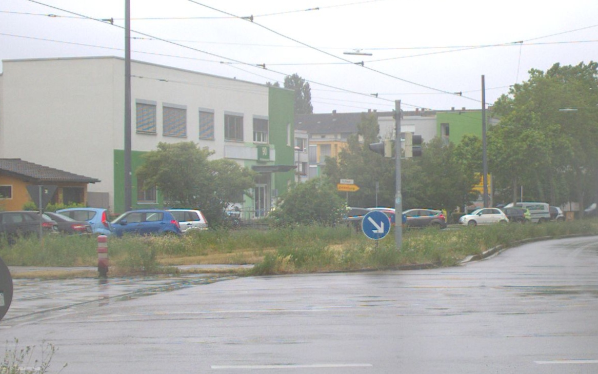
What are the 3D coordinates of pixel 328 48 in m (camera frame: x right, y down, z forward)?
(0.61, -2.81, 36.05)

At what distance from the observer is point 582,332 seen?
62.1ft

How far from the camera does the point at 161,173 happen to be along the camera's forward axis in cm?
7854

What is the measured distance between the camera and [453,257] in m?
37.8

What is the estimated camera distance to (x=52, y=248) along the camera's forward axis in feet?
138

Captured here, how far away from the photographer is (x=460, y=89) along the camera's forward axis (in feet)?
117

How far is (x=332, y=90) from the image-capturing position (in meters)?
36.1

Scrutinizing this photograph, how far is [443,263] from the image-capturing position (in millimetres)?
36364

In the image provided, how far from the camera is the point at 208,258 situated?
43425 mm

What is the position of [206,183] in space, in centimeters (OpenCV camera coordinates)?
(-412, -12, 7842)

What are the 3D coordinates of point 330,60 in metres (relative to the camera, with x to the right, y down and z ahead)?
(0.64, -2.57, 35.98)

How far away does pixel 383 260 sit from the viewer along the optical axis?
35714 millimetres
